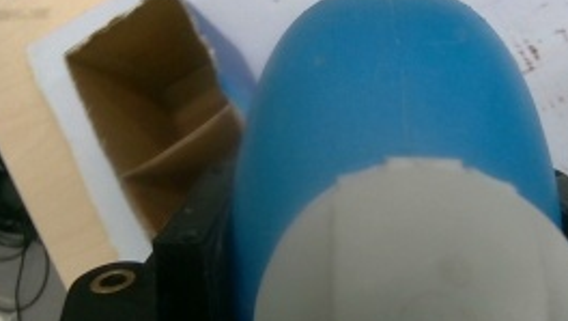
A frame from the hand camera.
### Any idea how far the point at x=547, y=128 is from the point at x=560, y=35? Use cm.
Roughly 9.3 cm.

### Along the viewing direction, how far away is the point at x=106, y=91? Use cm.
Roughly 39.3 cm.

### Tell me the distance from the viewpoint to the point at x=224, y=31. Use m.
Roughly 0.507 m.

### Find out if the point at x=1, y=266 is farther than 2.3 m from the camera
No.

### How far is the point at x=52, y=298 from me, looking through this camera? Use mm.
Roughly 1314 mm.

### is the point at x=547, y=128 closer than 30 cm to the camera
No.

